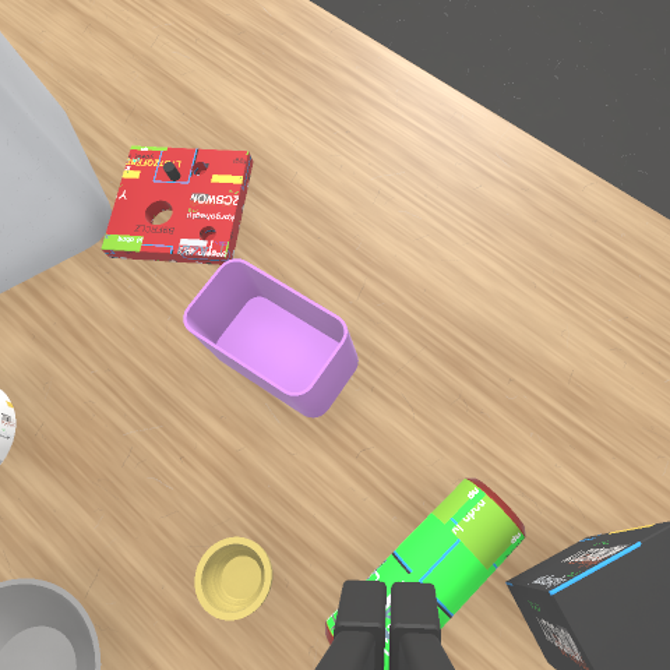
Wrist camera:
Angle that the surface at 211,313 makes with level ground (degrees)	90°
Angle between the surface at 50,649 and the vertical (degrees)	90°
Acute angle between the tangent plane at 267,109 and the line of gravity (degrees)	90°
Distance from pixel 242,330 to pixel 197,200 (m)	0.121 m
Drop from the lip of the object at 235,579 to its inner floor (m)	0.019 m
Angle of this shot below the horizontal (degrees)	68°
